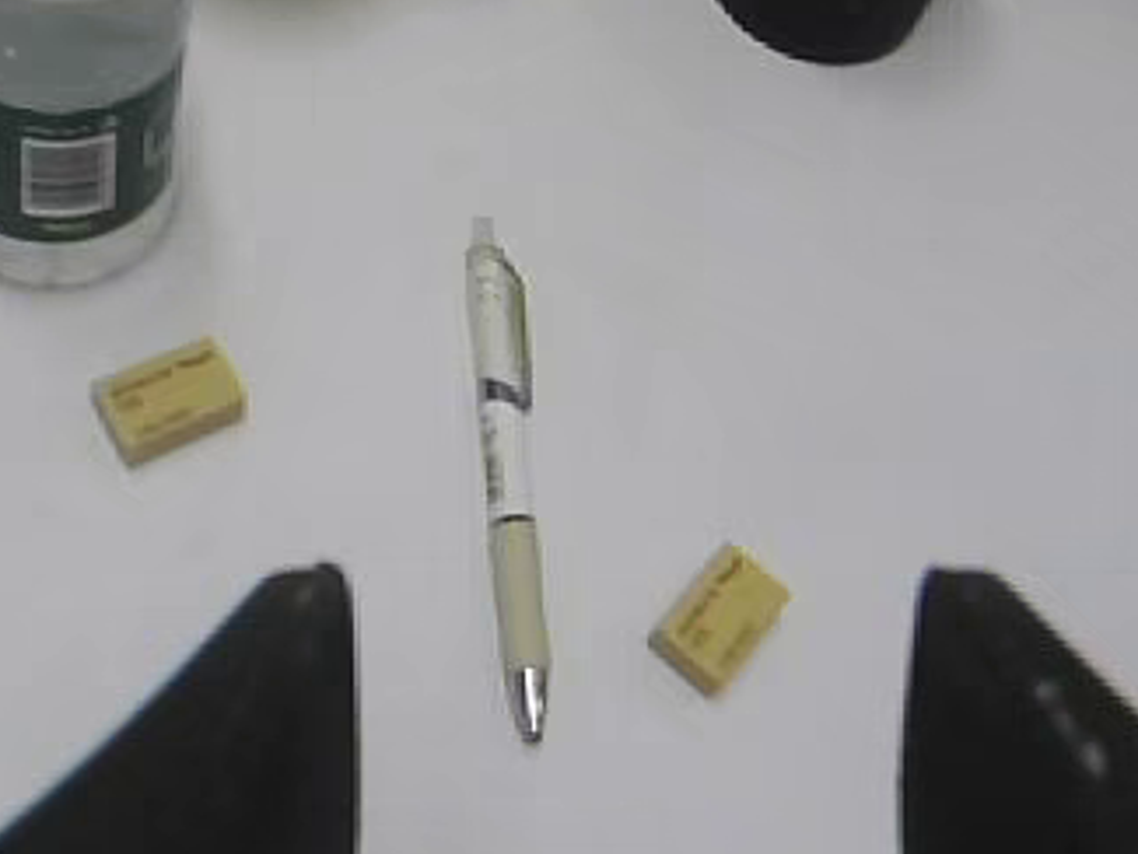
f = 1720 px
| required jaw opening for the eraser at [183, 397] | 33 millimetres. |
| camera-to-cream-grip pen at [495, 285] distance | 470 millimetres. |
